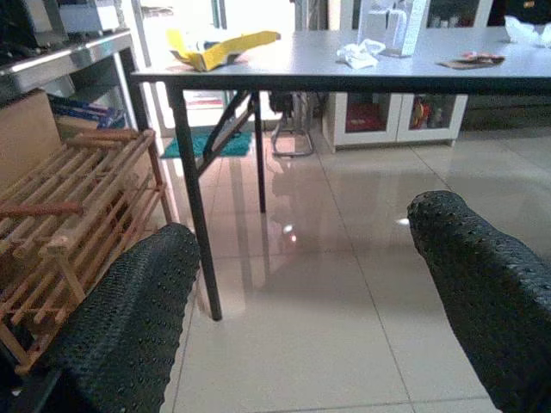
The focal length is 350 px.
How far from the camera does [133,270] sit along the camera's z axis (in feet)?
0.233

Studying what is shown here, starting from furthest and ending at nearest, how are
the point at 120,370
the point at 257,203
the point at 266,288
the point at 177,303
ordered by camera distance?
the point at 257,203, the point at 266,288, the point at 177,303, the point at 120,370

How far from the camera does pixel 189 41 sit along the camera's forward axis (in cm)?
64.7

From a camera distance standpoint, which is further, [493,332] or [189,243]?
[189,243]

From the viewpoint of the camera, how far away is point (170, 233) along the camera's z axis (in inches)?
3.56

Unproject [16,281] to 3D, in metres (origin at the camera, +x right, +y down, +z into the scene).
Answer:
(-0.584, 0.171, 0.788)

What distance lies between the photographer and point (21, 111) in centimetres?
92.3

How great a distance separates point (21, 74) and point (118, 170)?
1.171 ft

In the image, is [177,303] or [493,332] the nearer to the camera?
[493,332]

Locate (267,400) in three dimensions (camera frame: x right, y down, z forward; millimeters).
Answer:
(-21, 454, 814)

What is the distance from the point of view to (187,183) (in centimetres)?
78.9

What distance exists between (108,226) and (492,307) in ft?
3.600

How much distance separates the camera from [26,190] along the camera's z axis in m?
0.806

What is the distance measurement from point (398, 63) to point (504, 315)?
25.67 inches

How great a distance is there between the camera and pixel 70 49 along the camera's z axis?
111.3 cm

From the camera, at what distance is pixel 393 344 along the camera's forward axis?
3.033 feet

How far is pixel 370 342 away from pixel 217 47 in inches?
31.46

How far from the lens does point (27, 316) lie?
2.504 feet

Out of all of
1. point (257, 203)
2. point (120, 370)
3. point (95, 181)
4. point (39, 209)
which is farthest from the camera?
point (257, 203)

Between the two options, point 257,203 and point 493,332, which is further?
point 257,203

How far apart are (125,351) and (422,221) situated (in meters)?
0.073

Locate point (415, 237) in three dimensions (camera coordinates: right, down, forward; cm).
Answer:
(3.8, 0.9, 9.7)

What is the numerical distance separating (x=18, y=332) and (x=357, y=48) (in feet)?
3.073
